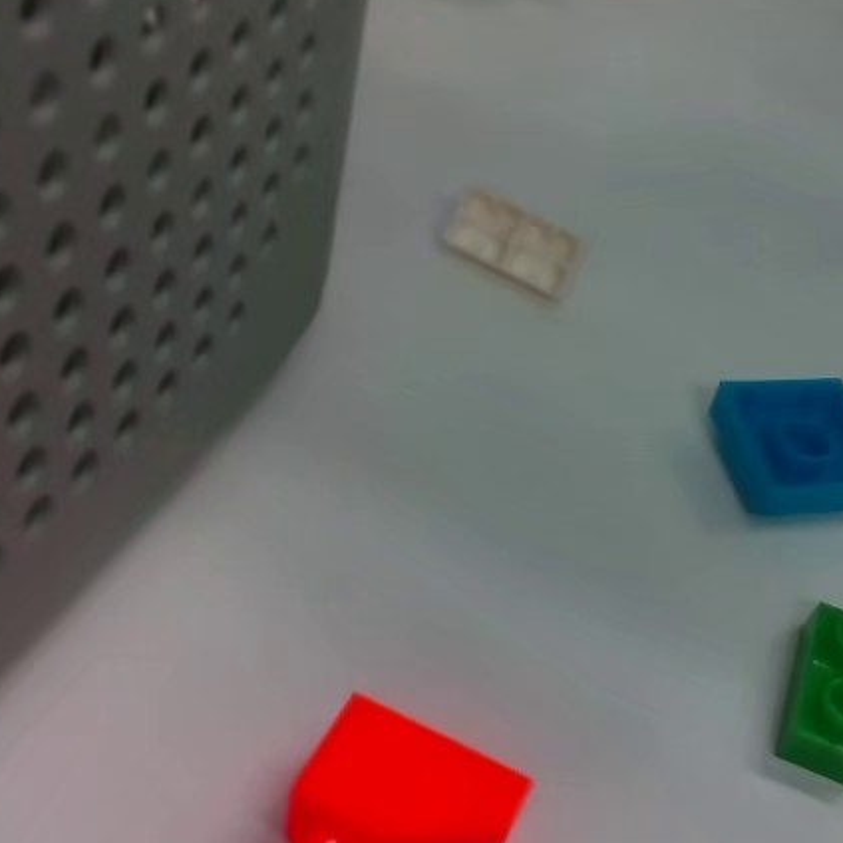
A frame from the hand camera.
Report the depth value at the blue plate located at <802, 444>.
approximately 26.5 centimetres
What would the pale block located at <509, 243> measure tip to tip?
approximately 3.3 centimetres
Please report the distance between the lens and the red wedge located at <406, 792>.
approximately 18.1 centimetres
